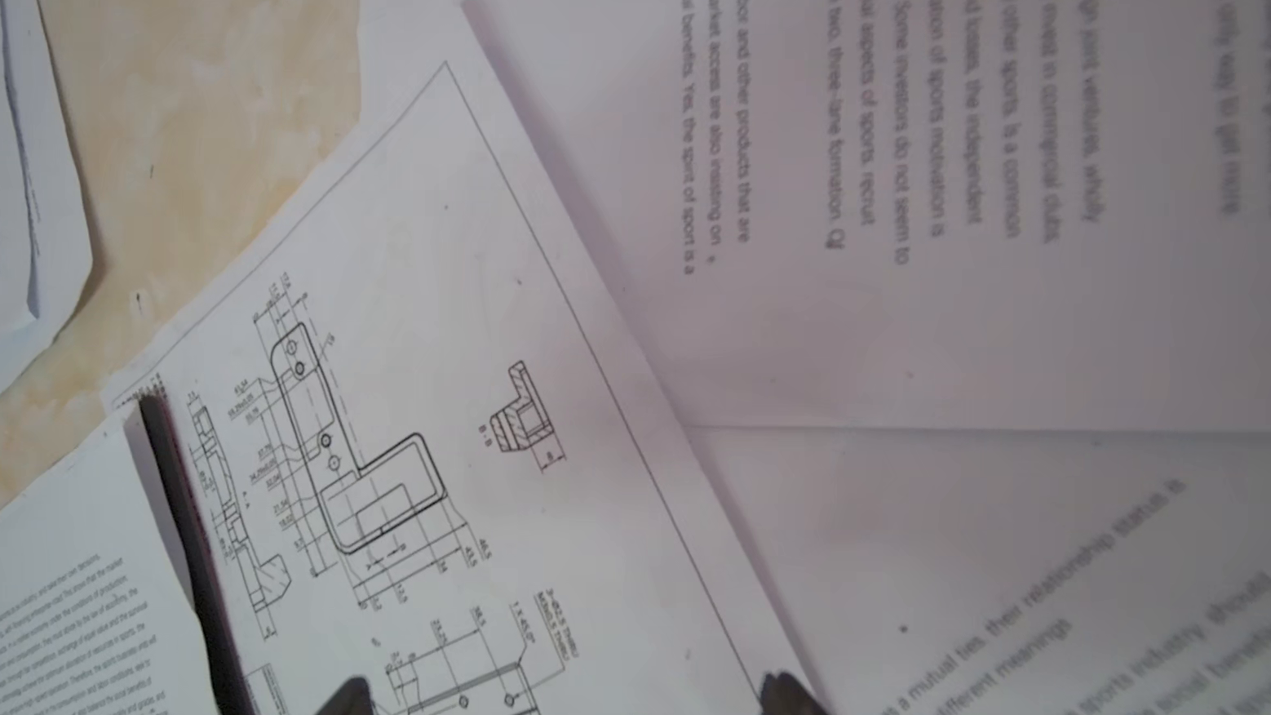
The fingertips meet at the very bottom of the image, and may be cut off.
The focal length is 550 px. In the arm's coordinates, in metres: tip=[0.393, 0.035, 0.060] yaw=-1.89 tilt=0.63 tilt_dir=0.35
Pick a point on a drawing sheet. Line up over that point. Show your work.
Drawing sheet: pixel (474, 540)
Where the gripper would land: (636, 609)
Gap right in the image ≈ -0.047 m
Gap up in the image ≈ 0.012 m
Image right, in the arm's axes = (cos(yaw), sin(yaw)) = (cos(-1.89), sin(-1.89)) = (-0.314, -0.949)
Image up, in the arm's axes = (-sin(yaw), cos(yaw)) = (0.949, -0.314)
Move = gap right · image right + gap up · image up = -0.047 · (-0.314, -0.949) + 0.012 · (0.949, -0.314) = (0.026, 0.041) m
Goal = tip + move = (0.393, 0.035) + (0.026, 0.041) = (0.419, 0.076) m
Distance to move = √(0.026² + 0.041²) = 0.049 m
Lined up already (within 0.02 m)? 0.049 ≥ 0.02, so no
